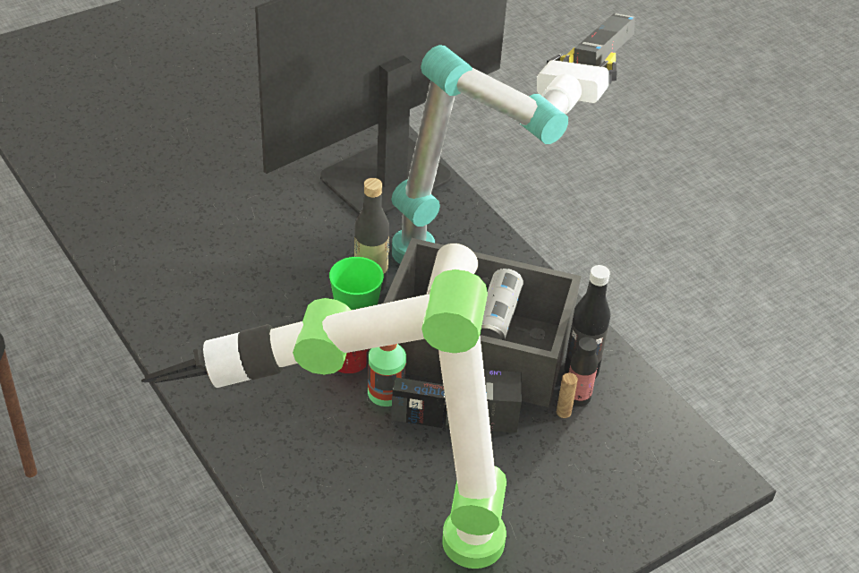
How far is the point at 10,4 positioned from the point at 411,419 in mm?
2950

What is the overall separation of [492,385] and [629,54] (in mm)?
2562

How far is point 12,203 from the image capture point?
375.1 centimetres

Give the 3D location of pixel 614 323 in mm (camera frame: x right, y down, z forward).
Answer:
(494, 99, 3525)

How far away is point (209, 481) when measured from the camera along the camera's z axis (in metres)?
3.094

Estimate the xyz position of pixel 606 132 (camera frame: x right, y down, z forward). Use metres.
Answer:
(0.551, -0.479, 4.115)

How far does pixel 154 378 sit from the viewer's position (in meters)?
1.830

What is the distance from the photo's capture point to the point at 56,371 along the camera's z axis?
3313 millimetres

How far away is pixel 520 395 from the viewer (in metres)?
2.102

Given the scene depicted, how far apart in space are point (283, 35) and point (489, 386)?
670 millimetres

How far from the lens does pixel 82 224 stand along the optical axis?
245.2 cm

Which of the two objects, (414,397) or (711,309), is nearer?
(414,397)

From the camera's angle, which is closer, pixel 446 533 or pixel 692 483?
pixel 446 533

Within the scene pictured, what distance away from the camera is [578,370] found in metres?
2.135

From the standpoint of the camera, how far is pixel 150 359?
222.2cm

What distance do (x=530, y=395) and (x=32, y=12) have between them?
115.25 inches

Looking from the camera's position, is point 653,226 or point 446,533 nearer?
point 446,533
